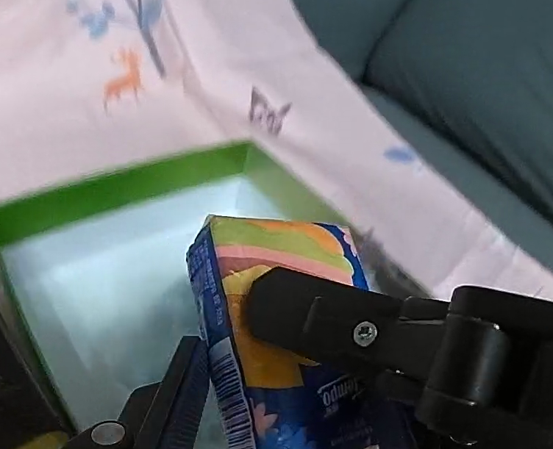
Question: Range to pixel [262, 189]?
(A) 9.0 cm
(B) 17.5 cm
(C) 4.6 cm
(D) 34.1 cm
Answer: (D)

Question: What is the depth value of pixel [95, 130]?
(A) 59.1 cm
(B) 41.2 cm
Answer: (B)

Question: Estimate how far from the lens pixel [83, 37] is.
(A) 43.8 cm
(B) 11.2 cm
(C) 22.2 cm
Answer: (A)

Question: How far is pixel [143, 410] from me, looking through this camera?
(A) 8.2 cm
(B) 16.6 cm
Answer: (A)

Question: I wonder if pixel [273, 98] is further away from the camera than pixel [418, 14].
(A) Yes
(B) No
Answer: (B)

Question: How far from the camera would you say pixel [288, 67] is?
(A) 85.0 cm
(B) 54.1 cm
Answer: (B)

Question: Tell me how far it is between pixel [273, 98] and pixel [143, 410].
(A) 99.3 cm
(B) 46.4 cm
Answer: (B)

